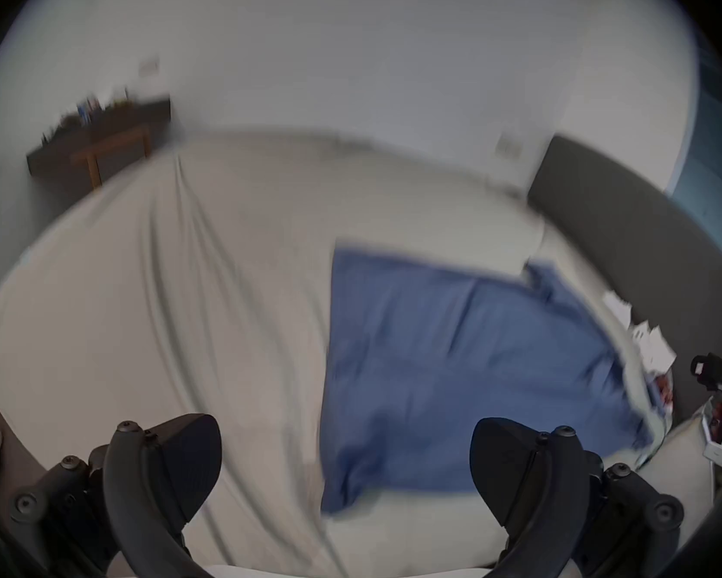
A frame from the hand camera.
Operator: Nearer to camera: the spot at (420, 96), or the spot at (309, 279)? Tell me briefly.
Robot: Pretty sure it's the spot at (309, 279).
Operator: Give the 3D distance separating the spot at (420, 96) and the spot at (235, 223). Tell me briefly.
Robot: Straight line: 117.6 centimeters.
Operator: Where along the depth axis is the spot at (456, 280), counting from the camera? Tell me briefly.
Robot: Maybe 39.8 centimeters.
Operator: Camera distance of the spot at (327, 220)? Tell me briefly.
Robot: It's about 47.9 centimeters away.
